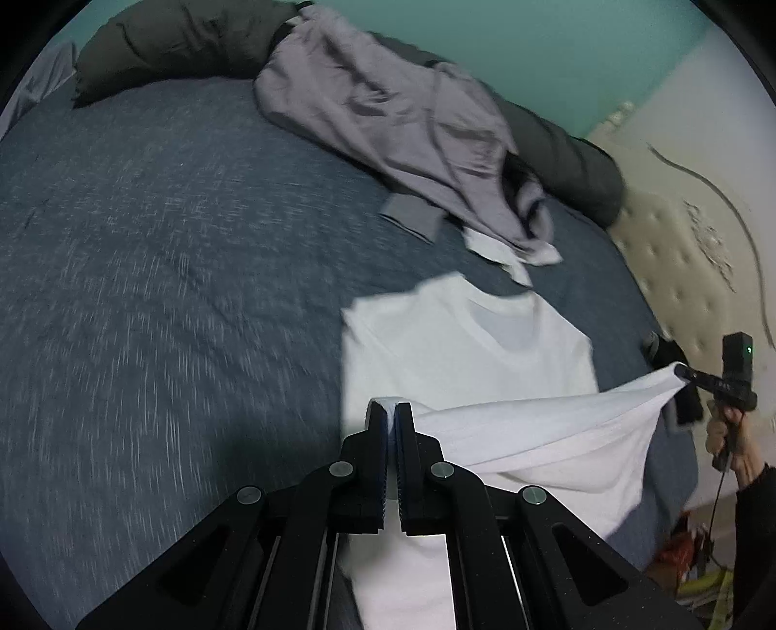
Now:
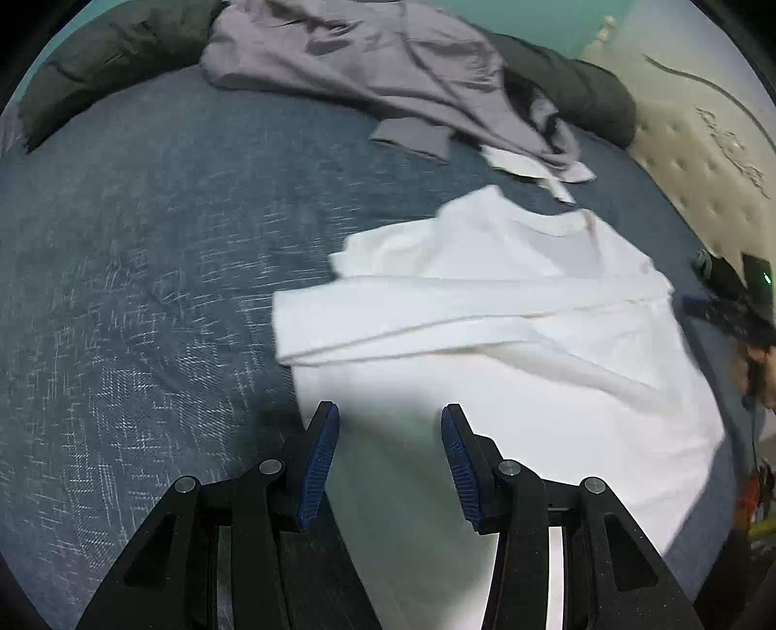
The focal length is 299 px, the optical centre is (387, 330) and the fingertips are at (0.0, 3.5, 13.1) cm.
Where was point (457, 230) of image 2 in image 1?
[427, 305]
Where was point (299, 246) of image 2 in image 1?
[323, 300]
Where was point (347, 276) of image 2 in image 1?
[352, 330]
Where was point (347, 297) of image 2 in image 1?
[351, 346]
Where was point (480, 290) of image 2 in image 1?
[432, 351]
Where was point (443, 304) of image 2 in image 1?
[409, 363]
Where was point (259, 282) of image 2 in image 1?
[297, 321]
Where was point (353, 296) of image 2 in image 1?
[355, 346]
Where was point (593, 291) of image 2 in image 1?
[524, 366]
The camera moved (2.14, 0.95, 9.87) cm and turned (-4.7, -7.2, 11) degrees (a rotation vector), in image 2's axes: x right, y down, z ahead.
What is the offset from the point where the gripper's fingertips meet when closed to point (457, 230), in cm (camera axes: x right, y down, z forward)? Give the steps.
In image 1: (427, 305)
Lens distortion: too large to triangulate
Depth by eye ≈ 20.3 cm
Right of the camera ≈ 5.0 cm
Down from the camera ≈ -7.2 cm
From the fingertips = (right, down, depth) - fingertips = (5.0, -7.2, 20.3) - (0.0, 3.5, 13.1) = (5.0, -10.7, 7.2) cm
Would closing now pinch that exact spot? no
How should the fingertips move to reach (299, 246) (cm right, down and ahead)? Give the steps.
In image 1: (323, 300)
Lens distortion: small
Corrected for the turn = (323, 300) rotated by (4.7, 7.2, -11) degrees = (354, 285)
Disparity in x = 354 - 299 = 55 px
Pixels from centre = 354 - 387 = -33 px
Depth = (focal length × move right - pixels from centre × move ahead) / disparity = (299 × 2.14 - (-33) × 9.87) / 55 = (639.86 - (-325.71)) / 55 = 965.57 / 55 = 17.6 cm
Right of the camera ≈ -5.5 cm
Down from the camera ≈ -5.2 cm
From the fingertips = (right, down, depth) - fingertips = (-5.5, -5.2, 17.6) - (0.0, 3.5, 13.1) = (-5.5, -8.7, 4.5) cm
Would closing now pinch that exact spot? no
